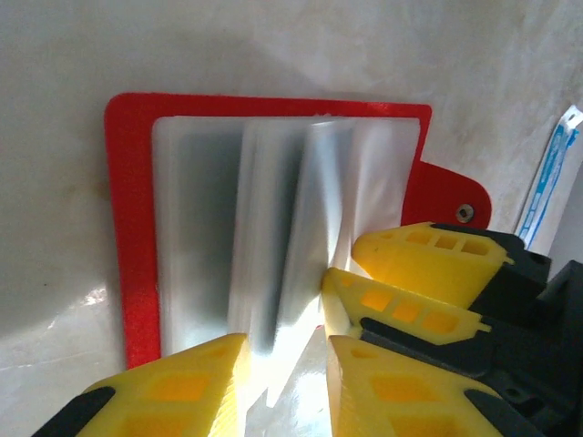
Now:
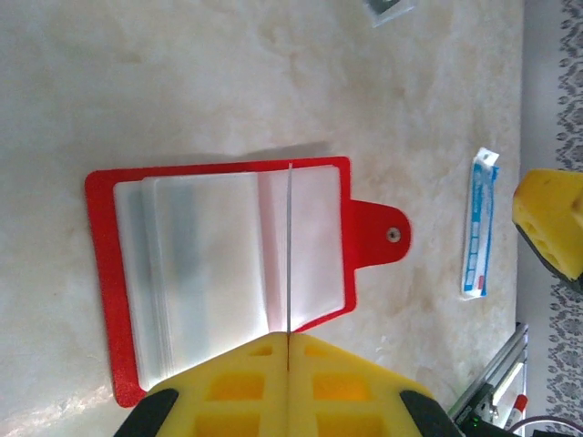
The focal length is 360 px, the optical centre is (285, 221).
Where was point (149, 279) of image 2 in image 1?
[186, 268]
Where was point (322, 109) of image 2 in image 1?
[431, 31]
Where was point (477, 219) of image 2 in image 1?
[541, 190]
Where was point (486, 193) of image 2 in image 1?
[558, 160]
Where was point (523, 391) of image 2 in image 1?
hidden
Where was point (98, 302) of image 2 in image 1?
[111, 293]
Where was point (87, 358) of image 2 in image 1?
[93, 364]
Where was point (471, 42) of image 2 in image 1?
out of view
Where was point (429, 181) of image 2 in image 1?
[512, 142]
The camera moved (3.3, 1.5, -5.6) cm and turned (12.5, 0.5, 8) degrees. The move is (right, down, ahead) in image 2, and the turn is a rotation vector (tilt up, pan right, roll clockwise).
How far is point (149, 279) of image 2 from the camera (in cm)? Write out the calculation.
In image 1: (186, 268)
Lens distortion: small
Without the rotation = (186, 268) rotated by (-12.5, -0.5, -8) degrees = (190, 366)
Parallax in y = 366 - 279 = 87 px
Pixels from centre = 366 - 221 = 145 px
Depth = (focal length · move down - pixels from centre · move ahead) / parallax = (360 · 1.5 - 145 · (-5.6)) / 87 = (540 - (-812)) / 87 = 1352 / 87 = 15.5 cm
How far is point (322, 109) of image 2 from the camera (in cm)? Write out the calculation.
In image 1: (431, 31)
Lens distortion: small
Without the rotation = (431, 31) rotated by (-12.5, -0.5, -8) degrees = (395, 107)
Parallax in x = 395 - 322 = 73 px
Pixels from centre = 395 - 285 = 110 px
Depth = (focal length · move right - pixels from centre · move ahead) / parallax = (360 · 3.3 - 110 · (-5.6)) / 73 = (1188 - (-616)) / 73 = 1804 / 73 = 24.7 cm
